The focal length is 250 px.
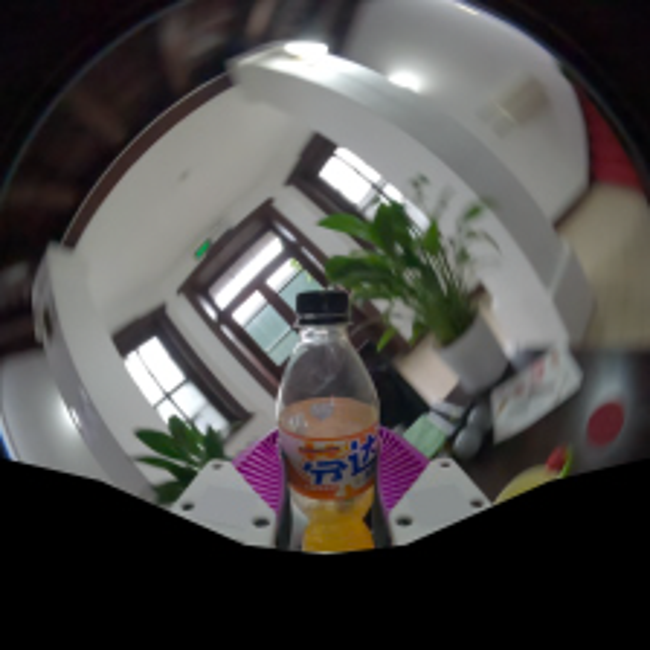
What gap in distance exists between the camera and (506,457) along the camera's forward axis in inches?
11.54

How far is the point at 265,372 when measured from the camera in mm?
3590

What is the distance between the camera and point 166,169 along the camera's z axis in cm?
173.0

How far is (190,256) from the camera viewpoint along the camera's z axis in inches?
137.77

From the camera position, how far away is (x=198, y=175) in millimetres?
2215

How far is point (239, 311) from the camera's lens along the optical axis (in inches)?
152.55

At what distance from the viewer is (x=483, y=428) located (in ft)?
1.247

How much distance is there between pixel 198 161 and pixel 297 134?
1594mm

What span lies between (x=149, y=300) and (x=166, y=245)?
106.4cm

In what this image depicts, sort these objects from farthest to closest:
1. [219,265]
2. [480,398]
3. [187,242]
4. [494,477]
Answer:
[219,265] > [187,242] > [480,398] > [494,477]

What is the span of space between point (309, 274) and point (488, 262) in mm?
3029

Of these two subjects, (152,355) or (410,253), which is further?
(152,355)

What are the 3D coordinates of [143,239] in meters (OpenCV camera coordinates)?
(-2.152, -0.990, 2.269)

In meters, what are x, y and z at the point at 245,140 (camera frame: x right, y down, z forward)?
(-0.951, -2.136, 2.264)

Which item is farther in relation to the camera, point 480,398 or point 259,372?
point 259,372

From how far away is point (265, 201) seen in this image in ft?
11.461

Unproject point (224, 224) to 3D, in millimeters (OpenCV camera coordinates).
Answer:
(-1578, -1532, 3503)

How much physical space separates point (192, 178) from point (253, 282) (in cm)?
198.4

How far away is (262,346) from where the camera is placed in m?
3.878

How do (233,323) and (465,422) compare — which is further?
(233,323)

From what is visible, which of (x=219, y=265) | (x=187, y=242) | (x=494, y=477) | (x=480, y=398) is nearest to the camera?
(x=494, y=477)

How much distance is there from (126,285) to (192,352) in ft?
4.811

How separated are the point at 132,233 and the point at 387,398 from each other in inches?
113.65
